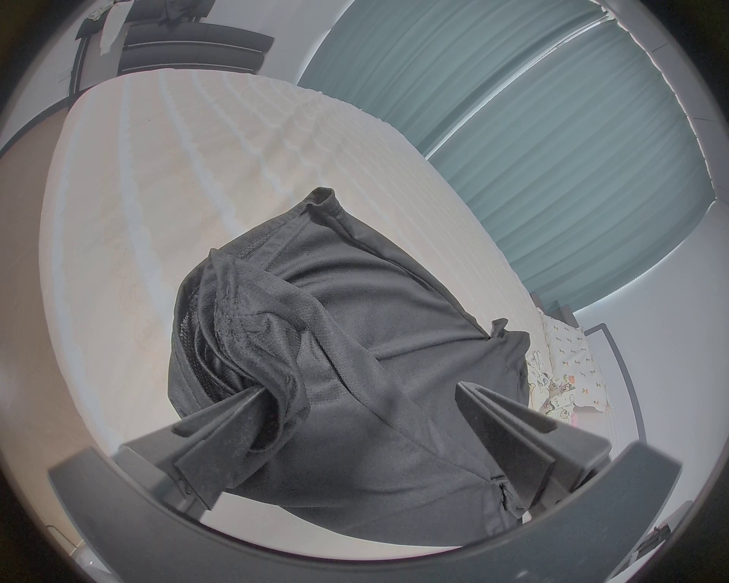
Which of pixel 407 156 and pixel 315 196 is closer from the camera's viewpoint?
pixel 315 196

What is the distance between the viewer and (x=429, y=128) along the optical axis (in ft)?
3.821

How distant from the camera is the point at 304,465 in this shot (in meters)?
0.094

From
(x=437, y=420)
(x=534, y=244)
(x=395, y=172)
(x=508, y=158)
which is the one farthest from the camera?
(x=534, y=244)

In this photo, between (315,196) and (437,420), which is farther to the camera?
(315,196)

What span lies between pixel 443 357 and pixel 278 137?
0.401 m

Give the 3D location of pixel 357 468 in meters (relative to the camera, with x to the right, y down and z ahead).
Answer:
(-0.005, 0.124, 0.109)

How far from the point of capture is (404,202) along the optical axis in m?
0.404

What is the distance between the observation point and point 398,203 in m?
0.382

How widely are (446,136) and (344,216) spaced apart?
1548 millimetres

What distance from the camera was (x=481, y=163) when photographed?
1133mm

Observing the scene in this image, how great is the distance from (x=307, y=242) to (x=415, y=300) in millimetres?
148

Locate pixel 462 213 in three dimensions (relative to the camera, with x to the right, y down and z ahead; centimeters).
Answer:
(45.4, -36.3, 81.5)

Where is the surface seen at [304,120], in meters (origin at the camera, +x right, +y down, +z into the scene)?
(-0.126, -0.366, 0.328)

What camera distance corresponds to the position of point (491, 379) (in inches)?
11.06

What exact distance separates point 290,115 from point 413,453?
56.0cm

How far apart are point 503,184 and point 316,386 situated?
1.674 metres

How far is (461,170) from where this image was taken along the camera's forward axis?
1.232 meters

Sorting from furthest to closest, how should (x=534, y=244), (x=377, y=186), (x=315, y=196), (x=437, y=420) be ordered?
(x=534, y=244), (x=377, y=186), (x=315, y=196), (x=437, y=420)

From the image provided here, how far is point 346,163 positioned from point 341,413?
391 mm

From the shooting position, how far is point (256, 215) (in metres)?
0.168

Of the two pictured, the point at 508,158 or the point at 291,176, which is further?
the point at 508,158

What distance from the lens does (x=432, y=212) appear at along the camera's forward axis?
49.4 centimetres
